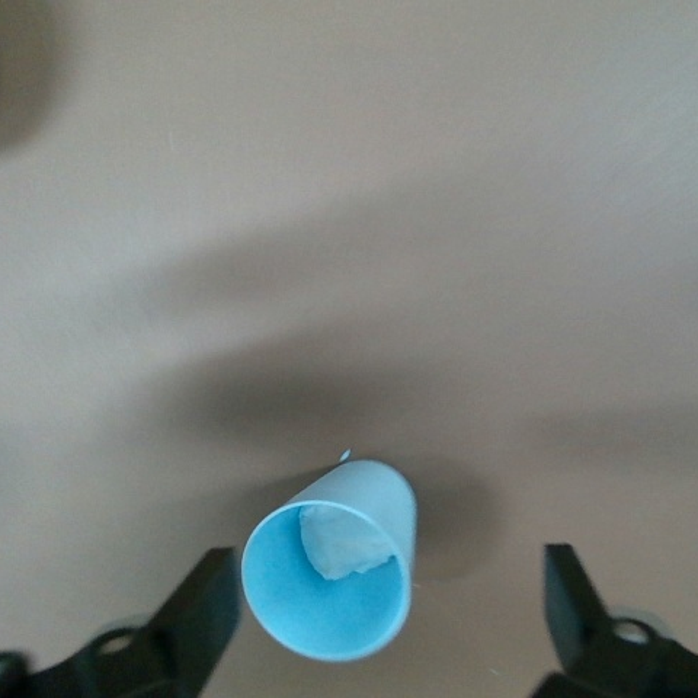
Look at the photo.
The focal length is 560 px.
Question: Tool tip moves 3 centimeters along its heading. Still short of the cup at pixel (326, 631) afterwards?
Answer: yes

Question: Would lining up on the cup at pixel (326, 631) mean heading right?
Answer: no

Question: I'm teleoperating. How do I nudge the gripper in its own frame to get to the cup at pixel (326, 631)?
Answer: left: 3.4 centimeters; down: 7.0 centimeters; forward: 7.0 centimeters

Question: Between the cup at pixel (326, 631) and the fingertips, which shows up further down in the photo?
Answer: the cup at pixel (326, 631)

